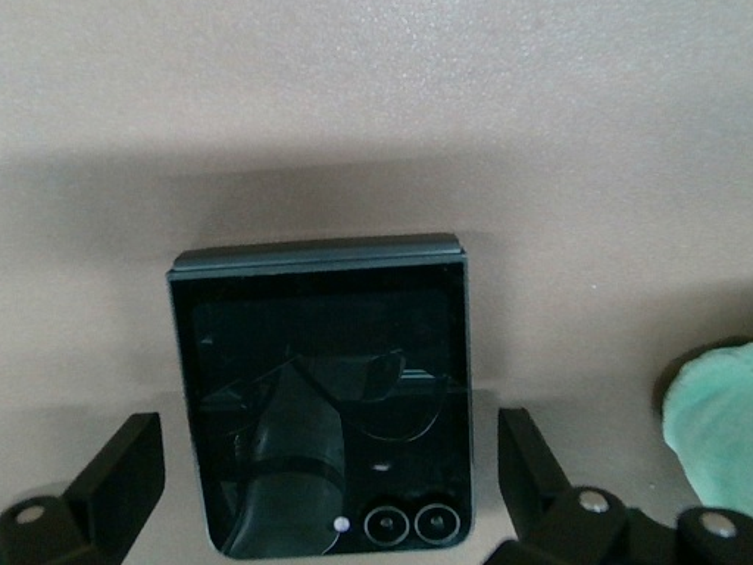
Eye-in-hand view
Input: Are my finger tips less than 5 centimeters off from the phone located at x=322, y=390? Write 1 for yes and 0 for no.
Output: 1
